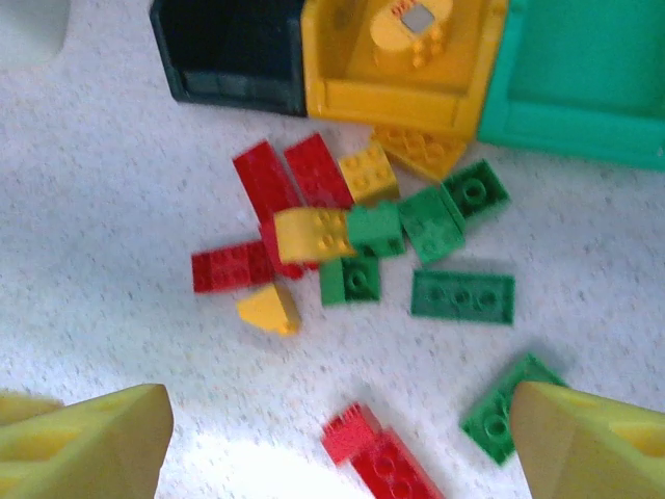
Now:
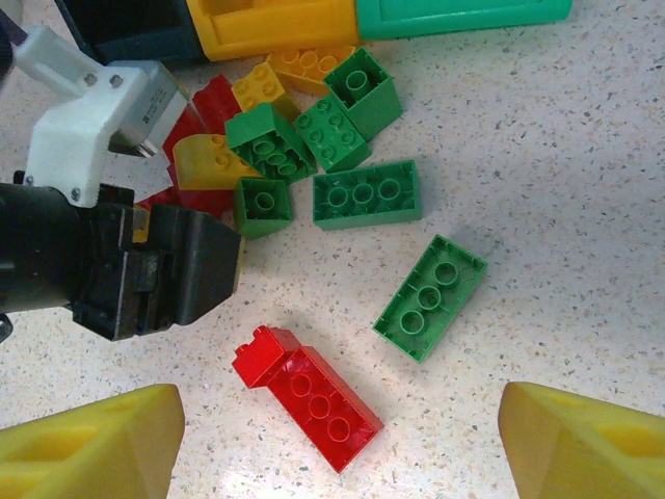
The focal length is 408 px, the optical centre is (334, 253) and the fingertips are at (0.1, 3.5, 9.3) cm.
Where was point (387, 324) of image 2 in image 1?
[475, 428]
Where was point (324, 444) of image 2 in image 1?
out of view
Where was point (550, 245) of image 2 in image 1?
[620, 372]
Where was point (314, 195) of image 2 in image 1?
[412, 288]
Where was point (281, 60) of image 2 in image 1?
[385, 136]
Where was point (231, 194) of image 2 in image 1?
[320, 262]
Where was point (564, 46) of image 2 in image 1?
[658, 185]
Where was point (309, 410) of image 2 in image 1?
[391, 492]
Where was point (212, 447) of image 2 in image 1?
out of view
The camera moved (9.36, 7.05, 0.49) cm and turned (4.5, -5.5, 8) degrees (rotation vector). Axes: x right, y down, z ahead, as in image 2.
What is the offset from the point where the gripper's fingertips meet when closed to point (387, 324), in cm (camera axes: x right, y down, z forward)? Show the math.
In image 1: (475, 428)
Lens distortion: small
Corrected for the turn = (475, 428) rotated by (-4.5, 5.5, -8) degrees = (554, 450)
Parallax in x = 554 - 387 = 167 px
Pixels from centre = 554 - 334 = 220 px
Depth = (focal length * move right - pixels from centre * move ahead) / parallax = (408 * 9.36 - 220 * 0.49) / 167 = (3818.88 - 107.8) / 167 = 3711.08 / 167 = 22.2 cm
Right of the camera = (x - centre x) * depth / focal length = (387 - 334) * 22.2 / 408 = 2.9 cm
Down from the camera = (y - centre y) * depth / focal length = (324 - 253) * 22.2 / 408 = 3.9 cm
Offset = (right, down, depth) - fingertips = (2.9, 3.9, 22.2) - (0.1, 3.5, 9.3) = (2.8, 0.4, 12.9) cm
Between the fingers? no
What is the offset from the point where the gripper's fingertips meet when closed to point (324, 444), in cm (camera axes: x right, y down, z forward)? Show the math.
In image 1: out of view, so can't triangulate
Estimated depth: about 22.0 cm
Right of the camera = (x - centre x) * depth / focal length = (324 - 334) * 22.0 / 408 = -0.5 cm
Down from the camera = (y - centre y) * depth / focal length = (444 - 253) * 22.0 / 408 = 10.3 cm
Offset = (right, down, depth) - fingertips = (-0.5, 10.3, 22.0) - (0.1, 3.5, 9.3) = (-0.6, 6.8, 12.7) cm
Between the fingers? no
